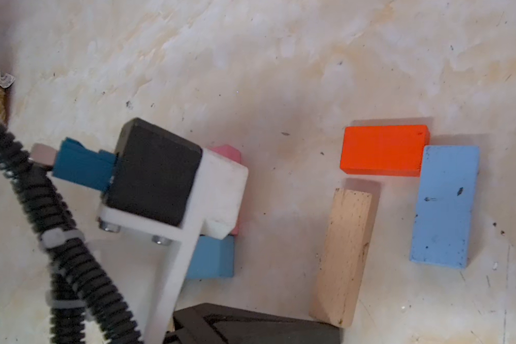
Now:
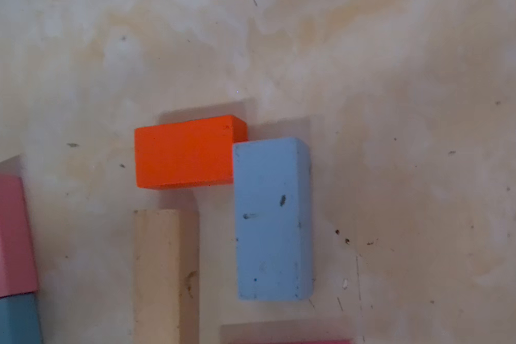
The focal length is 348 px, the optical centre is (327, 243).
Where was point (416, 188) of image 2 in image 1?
out of view
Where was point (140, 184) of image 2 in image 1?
[341, 167]
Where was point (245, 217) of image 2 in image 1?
[426, 200]
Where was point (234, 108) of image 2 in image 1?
[423, 121]
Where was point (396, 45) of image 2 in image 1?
out of view
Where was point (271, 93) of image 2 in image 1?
[454, 114]
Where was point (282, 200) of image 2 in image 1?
[459, 190]
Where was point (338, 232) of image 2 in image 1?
[495, 225]
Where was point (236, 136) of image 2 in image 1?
[426, 141]
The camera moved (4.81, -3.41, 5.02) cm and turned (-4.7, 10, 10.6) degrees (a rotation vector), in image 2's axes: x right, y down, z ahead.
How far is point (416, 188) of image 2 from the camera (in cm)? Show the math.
In image 1: out of view, so can't triangulate
Depth by eye ≈ 14.0 cm
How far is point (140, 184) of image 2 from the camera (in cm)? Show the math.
In image 1: (341, 167)
Lens distortion: small, but non-square pixels can throw off triangulation
Depth by eye ≈ 15.9 cm
